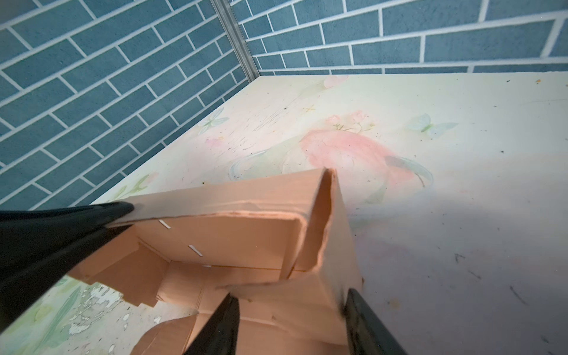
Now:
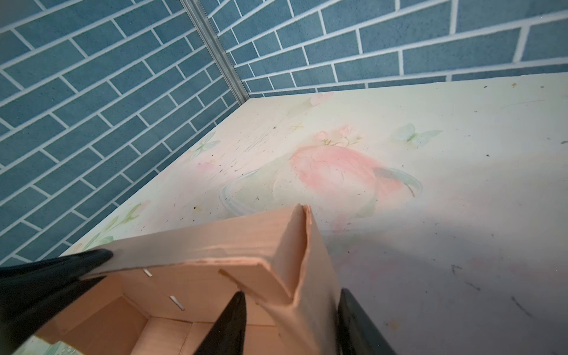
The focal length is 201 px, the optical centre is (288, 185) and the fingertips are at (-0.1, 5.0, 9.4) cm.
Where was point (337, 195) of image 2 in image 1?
[347, 180]
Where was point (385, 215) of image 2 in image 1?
[394, 203]
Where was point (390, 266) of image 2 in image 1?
[396, 251]
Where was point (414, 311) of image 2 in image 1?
[416, 293]
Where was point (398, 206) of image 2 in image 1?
[407, 195]
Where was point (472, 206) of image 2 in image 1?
[481, 199]
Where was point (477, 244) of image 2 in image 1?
[482, 236]
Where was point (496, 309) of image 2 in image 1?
[494, 296]
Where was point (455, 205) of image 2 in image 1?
[464, 197]
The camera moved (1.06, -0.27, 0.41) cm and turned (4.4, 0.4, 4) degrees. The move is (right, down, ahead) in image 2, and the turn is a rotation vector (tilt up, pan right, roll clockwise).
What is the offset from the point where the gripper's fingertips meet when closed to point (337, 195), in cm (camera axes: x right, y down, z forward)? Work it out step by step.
Same point in image 1: (347, 180)
Lens distortion: small
Without the rotation = (347, 180) rotated by (-4.4, -0.4, -4) degrees = (346, 191)
Disparity in x = 346 - 337 = 9 px, too small to triangulate
Depth by eye: about 22.2 cm
Right of the camera = (x - centre x) * depth / focal length = (337 - 288) * 22.2 / 201 = 5.4 cm
Down from the camera = (y - centre y) * depth / focal length = (195 - 185) * 22.2 / 201 = 1.1 cm
From the fingertips = (right, down, depth) - fingertips = (5.4, 1.1, 22.2) - (-0.1, 5.0, 9.4) = (5.5, -3.9, 12.8) cm
Between the fingers? no
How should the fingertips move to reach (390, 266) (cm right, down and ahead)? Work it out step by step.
Same point in image 1: (396, 251)
Lens distortion: small, but non-square pixels can throw off triangulation
Depth by eye: about 15.2 cm
Right of the camera: about 7.7 cm
Down from the camera: about 5.7 cm
From the fingertips = (right, down, depth) - fingertips = (7.7, 5.7, 15.2) - (-0.1, 5.0, 9.4) = (7.8, 0.7, 5.8) cm
Between the fingers? no
